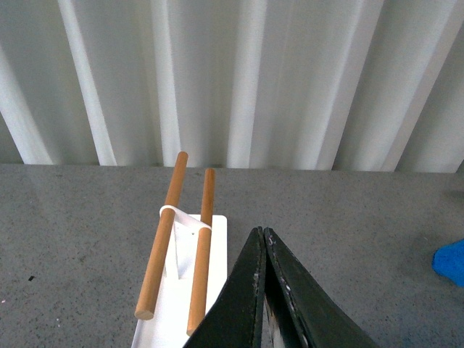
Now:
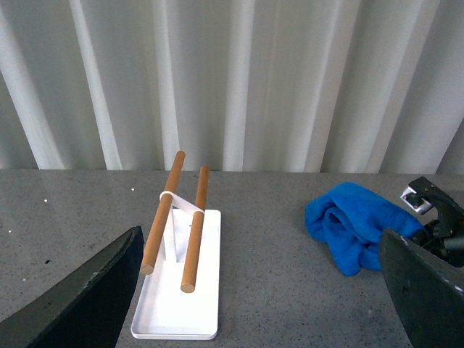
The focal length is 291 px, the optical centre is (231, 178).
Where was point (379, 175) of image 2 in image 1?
[396, 174]
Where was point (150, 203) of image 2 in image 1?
[148, 206]
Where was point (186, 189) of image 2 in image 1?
[188, 189]
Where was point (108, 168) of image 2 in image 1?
[101, 164]
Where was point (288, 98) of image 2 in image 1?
[302, 89]
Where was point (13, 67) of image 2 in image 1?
out of view
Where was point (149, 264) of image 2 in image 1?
[148, 310]
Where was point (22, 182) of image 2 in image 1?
[5, 180]
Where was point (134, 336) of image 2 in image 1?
out of view
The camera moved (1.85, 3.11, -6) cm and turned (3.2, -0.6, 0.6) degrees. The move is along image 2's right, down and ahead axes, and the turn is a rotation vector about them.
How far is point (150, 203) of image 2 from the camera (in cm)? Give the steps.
Match in image 1: (148, 206)
Lens distortion: small
With the camera's turn undone = (148, 206) rotated by (-3.2, 0.6, -0.6) degrees = (151, 223)
Parallax in y = 223 - 203 = 20 px
Pixels from centre = 223 - 178 = 45 px
Depth = (focal length * move down - pixels from centre * move ahead) / parallax = (291 * 3.11 - 45 * (-6)) / 20 = (905.01 - (-270)) / 20 = 1175.01 / 20 = 58.8 cm
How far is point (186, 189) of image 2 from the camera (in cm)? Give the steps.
Match in image 1: (188, 189)
Lens distortion: small
With the camera's turn undone = (188, 189) rotated by (-3.2, 0.6, -0.6) degrees = (191, 206)
Parallax in y = 206 - 189 = 17 px
Pixels from centre = 206 - 178 = 28 px
Depth = (focal length * move down - pixels from centre * move ahead) / parallax = (291 * 3.11 - 28 * (-6)) / 17 = (905.01 - (-168)) / 17 = 1073.01 / 17 = 63.1 cm
